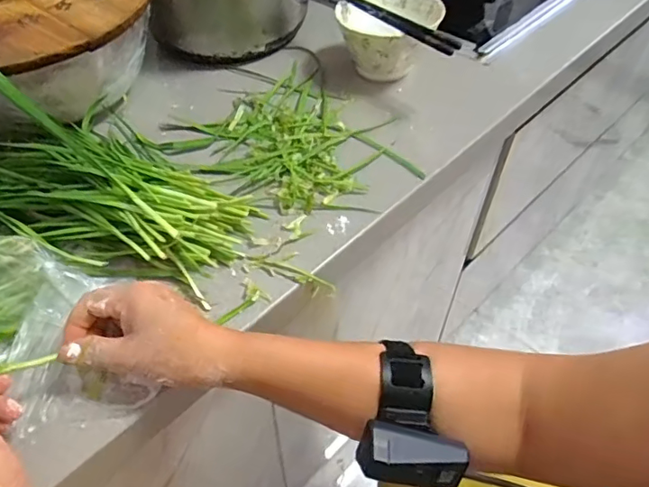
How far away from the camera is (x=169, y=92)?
652 mm

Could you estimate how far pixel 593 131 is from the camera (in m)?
1.69

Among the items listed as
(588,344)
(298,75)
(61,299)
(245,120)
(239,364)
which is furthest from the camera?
(588,344)

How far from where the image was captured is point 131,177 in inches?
18.07

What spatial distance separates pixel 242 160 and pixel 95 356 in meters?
0.28

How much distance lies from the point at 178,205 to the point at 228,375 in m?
0.16

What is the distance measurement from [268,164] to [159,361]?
10.25 inches

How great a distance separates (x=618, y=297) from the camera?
1.39m

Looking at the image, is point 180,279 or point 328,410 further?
point 180,279

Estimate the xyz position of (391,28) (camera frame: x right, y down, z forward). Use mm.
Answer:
(74, -242, 589)

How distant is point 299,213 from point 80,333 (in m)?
0.23

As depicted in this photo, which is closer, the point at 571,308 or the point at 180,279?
the point at 180,279

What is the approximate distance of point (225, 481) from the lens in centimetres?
102.9

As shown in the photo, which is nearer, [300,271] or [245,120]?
[300,271]

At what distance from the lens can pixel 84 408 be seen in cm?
38.4

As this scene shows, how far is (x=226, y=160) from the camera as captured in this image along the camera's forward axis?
0.56m

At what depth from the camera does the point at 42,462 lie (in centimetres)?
35.4

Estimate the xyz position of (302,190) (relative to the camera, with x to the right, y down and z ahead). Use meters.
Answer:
(-0.024, -0.054, 0.524)

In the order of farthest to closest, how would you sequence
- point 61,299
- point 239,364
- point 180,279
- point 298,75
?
point 298,75 > point 180,279 > point 61,299 > point 239,364

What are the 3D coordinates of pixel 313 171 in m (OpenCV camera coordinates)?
(-0.013, -0.075, 0.543)

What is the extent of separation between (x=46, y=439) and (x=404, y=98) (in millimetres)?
514

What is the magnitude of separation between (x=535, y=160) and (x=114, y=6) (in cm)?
144.6

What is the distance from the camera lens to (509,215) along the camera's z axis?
1.67m
